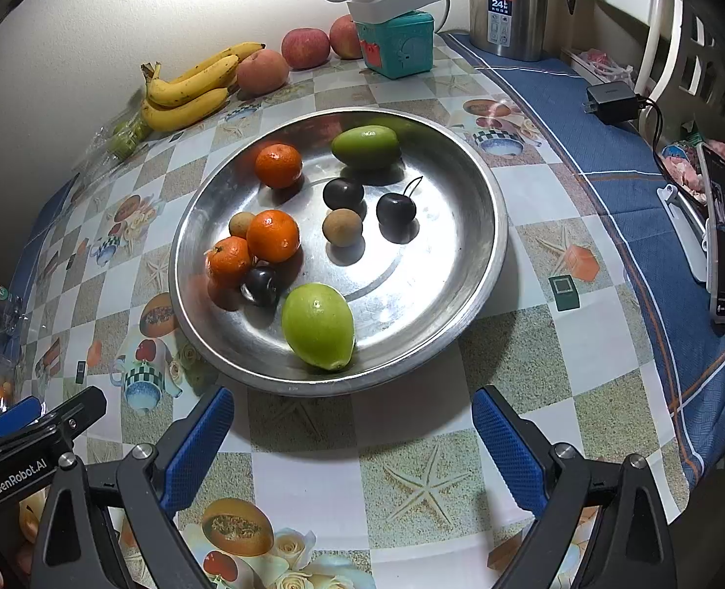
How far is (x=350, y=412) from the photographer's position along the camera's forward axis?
0.163 metres

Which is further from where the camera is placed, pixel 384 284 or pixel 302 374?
pixel 384 284

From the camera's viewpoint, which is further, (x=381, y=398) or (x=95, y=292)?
(x=95, y=292)

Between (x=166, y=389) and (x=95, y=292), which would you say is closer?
(x=166, y=389)

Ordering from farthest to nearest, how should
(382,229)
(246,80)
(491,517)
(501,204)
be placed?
(246,80)
(382,229)
(501,204)
(491,517)

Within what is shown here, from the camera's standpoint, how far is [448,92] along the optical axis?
0.279 meters

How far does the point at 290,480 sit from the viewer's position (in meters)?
0.148

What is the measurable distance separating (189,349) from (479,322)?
0.203m

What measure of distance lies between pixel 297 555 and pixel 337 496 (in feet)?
0.158

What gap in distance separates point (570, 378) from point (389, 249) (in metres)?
0.148

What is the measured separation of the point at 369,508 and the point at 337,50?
0.529 metres

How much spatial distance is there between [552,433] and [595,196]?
0.673ft

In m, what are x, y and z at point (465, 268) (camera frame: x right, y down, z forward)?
(0.065, -0.016, 0.182)

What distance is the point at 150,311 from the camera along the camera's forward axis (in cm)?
21.7

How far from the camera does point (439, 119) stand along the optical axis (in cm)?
25.5

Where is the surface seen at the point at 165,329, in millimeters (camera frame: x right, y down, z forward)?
(-160, 28, 206)

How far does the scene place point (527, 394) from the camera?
150 mm

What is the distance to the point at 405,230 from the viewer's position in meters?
0.208

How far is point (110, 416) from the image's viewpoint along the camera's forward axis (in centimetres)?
17.9

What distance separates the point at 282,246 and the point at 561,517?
0.195 metres

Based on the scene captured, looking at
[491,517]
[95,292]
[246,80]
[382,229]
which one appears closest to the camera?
[491,517]

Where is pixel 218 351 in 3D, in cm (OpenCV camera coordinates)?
(-8.3, 3.3, 15.7)

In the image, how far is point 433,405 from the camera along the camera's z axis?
0.158 metres
